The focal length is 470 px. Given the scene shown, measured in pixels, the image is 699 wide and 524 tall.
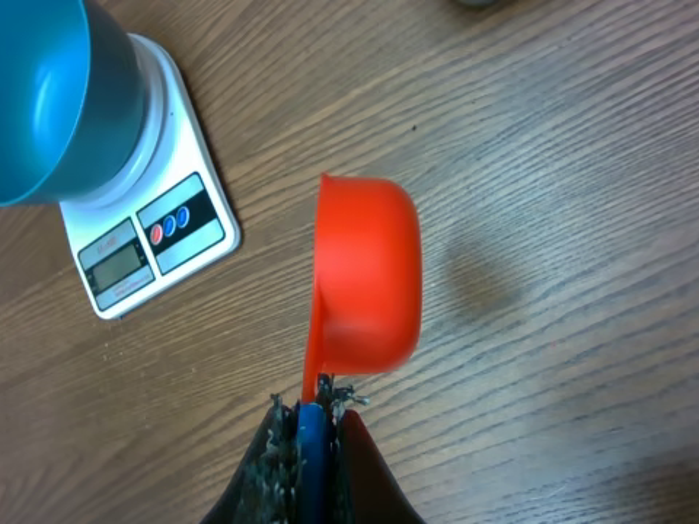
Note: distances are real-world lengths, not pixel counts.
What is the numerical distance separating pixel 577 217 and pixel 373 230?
0.613 feet

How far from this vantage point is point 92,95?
10.91 inches

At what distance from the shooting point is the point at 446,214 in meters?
0.29

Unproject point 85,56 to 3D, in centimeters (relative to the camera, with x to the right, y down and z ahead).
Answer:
(-20.8, -16.2, 36.0)

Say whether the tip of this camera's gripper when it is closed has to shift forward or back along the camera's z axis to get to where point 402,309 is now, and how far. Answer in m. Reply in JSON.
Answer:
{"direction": "forward", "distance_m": 0.021}

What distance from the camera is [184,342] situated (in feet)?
1.19

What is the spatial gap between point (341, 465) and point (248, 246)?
28.8 centimetres

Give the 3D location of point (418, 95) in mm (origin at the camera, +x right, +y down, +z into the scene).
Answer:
(43, -106, 301)

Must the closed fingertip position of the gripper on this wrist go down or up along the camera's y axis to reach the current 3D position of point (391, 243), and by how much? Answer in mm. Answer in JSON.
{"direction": "up", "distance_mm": 39}

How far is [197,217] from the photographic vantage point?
34.1cm

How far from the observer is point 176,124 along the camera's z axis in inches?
13.71

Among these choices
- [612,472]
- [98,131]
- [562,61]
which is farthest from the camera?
[98,131]

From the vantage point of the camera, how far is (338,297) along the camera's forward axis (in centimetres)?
11.4

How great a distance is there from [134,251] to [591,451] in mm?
333

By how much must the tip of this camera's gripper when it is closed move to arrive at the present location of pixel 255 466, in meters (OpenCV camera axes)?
(-0.009, -0.005, -0.028)

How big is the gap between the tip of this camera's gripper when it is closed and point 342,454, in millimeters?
24

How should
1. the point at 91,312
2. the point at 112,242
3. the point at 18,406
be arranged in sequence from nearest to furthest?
1. the point at 112,242
2. the point at 91,312
3. the point at 18,406

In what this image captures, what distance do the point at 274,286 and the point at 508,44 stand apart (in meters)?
0.21

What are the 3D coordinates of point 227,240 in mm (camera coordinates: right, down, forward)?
(-87, -15, 334)

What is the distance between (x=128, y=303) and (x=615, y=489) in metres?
0.34

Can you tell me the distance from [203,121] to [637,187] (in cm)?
29.8

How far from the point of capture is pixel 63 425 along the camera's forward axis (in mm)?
411

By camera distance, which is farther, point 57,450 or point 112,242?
point 57,450

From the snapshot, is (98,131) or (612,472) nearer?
(612,472)

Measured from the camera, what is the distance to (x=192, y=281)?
1.188 ft

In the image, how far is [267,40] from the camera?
0.35 m

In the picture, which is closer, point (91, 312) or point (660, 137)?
point (660, 137)
